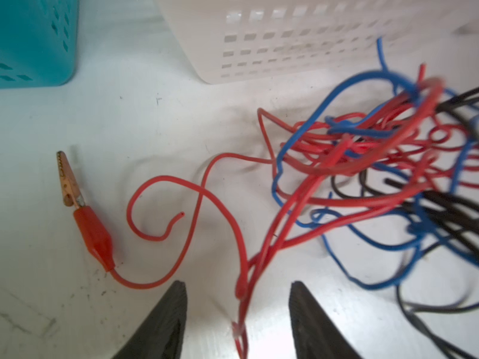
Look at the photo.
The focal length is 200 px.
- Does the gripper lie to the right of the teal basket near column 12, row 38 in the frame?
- yes
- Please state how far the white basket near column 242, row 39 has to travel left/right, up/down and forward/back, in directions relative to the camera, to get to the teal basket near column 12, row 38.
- 4.8 inches to the left; 0.0 inches up; 0.0 inches forward
